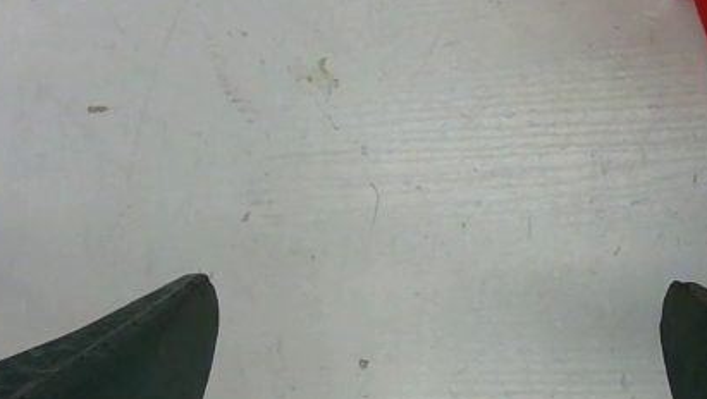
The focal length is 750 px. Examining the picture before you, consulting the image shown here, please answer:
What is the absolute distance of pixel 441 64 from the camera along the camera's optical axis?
1.031 ft

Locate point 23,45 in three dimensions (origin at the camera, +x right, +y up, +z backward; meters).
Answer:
(-0.169, 0.080, -0.411)

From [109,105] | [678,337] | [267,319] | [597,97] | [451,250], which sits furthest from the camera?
[109,105]

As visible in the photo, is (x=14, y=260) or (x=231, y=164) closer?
(x=231, y=164)

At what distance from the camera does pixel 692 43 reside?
0.271 m

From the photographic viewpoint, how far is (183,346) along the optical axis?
0.134m

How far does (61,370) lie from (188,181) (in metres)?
0.276

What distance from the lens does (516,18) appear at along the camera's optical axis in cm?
30.0

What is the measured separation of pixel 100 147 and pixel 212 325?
0.263 metres

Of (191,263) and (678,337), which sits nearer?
(678,337)

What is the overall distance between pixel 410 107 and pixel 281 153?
0.215 ft

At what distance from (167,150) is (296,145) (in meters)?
0.070

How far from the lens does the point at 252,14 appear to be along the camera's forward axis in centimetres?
35.3

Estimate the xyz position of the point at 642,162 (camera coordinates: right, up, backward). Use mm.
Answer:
(113, 15, -280)

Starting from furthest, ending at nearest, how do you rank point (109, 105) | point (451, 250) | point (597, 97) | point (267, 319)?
1. point (109, 105)
2. point (267, 319)
3. point (451, 250)
4. point (597, 97)

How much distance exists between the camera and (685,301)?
0.128 meters

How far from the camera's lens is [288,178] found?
346 mm

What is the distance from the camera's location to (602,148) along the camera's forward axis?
28.6 cm

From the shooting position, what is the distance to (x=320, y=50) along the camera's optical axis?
0.339 meters

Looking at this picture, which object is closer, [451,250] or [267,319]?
[451,250]

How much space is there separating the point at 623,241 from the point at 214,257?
0.189 metres

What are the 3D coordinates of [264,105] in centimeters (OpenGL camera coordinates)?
(-4.0, 4.3, -35.1)

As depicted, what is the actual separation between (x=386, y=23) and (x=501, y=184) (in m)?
0.087
